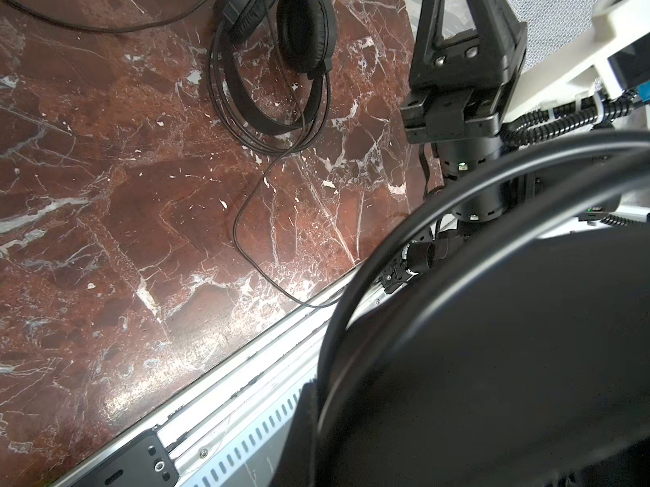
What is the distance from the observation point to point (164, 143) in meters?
0.337

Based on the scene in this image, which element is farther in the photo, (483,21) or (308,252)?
(308,252)

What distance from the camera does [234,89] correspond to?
36.5cm

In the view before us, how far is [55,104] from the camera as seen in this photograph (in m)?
0.280

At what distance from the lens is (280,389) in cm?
41.4

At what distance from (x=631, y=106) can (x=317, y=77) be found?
37.1 cm

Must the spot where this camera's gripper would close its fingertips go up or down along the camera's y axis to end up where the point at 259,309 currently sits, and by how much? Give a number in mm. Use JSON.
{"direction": "down", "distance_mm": 40}

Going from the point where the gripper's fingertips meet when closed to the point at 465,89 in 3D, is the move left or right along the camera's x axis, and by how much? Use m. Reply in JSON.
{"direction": "right", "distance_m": 0.101}

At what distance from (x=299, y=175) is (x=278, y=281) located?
0.165 m

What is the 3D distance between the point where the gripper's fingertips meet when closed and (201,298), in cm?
30.6

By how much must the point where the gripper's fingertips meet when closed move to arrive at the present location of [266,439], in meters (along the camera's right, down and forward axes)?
(-0.085, 0.216, 0.304)

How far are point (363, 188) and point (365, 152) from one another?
0.069m

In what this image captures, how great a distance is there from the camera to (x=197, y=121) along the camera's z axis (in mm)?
361

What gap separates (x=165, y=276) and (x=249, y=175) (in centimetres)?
16.8

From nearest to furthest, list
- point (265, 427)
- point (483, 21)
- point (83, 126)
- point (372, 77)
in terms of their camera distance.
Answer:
point (483, 21) → point (83, 126) → point (265, 427) → point (372, 77)

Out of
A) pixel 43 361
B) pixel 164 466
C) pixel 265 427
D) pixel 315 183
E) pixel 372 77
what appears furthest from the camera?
pixel 372 77

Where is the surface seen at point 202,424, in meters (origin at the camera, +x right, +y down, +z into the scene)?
(-0.156, 0.216, 0.349)

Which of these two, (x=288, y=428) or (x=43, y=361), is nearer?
(x=288, y=428)

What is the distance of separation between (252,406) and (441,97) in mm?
413

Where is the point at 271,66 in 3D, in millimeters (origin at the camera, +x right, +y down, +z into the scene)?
(-84, -260, 430)

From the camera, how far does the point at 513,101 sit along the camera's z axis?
0.196 m

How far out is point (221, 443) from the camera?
35.9cm

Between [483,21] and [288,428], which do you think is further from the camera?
[483,21]

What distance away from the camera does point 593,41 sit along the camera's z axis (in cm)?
16.1

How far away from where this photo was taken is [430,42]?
195 mm

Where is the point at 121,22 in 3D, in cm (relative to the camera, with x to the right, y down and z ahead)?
(-23.5, -23.9, 31.6)

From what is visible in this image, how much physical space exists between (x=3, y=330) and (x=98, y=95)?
23.7cm
